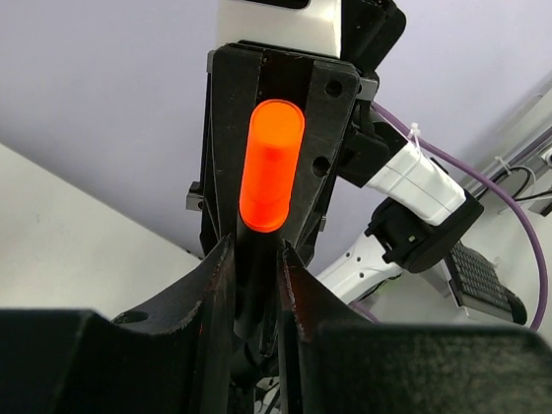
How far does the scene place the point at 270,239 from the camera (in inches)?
5.15

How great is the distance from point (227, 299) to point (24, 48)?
74.8 cm

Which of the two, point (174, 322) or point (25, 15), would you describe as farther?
point (25, 15)

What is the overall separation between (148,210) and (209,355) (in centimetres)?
78.6

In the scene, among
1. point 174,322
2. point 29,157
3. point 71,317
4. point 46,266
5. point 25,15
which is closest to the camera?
point 71,317

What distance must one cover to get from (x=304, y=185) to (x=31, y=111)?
0.72 meters

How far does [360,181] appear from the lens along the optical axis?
32.4 cm

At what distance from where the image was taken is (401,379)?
0.104 ft

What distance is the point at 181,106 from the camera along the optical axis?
71.0 cm

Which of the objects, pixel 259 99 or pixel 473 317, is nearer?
pixel 259 99

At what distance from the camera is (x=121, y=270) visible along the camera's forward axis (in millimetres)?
652

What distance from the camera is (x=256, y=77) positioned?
16.1 cm

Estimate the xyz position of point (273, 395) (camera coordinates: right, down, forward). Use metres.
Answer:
(-0.004, 0.307, 0.629)

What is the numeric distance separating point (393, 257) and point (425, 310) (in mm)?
711

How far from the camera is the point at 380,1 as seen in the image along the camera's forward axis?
229mm

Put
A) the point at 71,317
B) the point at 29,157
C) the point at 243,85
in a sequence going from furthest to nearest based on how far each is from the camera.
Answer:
the point at 29,157 > the point at 243,85 > the point at 71,317

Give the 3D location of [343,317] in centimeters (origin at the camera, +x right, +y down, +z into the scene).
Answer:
(1.3, 2.2, 7.6)

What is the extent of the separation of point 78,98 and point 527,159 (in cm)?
86.0

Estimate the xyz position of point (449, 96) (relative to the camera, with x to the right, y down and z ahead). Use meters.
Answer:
(0.333, -0.212, 0.734)

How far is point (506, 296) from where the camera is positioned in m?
0.92

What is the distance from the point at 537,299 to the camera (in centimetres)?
112.5

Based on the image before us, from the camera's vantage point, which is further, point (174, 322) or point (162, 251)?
point (162, 251)

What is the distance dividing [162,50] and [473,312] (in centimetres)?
72.6
